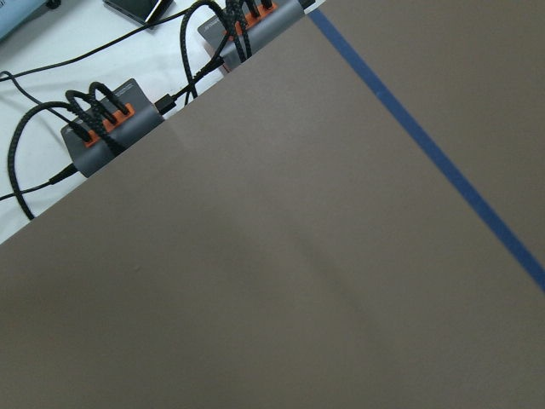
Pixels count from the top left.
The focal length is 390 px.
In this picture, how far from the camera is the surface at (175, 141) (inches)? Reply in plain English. Looking through the camera, the surface at (175, 141) is about 11.7 in away.
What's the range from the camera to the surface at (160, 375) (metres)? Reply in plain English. The distance from the camera to the surface at (160, 375) is 0.267 m.
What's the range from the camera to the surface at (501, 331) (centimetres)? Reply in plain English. The estimated depth of the surface at (501, 331) from the camera is 25.2 cm.
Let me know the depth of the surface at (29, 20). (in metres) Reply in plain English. The z-distance from the camera to the surface at (29, 20) is 0.440 m.
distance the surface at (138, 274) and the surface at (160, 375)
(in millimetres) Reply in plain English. distance from the surface at (138, 274) to the surface at (160, 375) is roughly 70 mm
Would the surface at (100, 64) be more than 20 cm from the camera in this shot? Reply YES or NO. YES.
